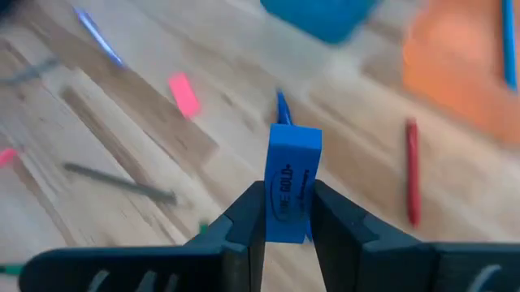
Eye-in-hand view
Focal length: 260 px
I'd like to know the width of the blue eraser at (293,162). In inches, please.

0.7 in

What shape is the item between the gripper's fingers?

A rectangular block

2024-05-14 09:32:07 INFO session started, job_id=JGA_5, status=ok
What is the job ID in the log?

JGA_5

Okay, the blue eraser at (293,162) versus the thing at (412,169): which one's closer to the camera?

The blue eraser

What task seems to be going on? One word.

Grasping

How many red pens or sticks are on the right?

One

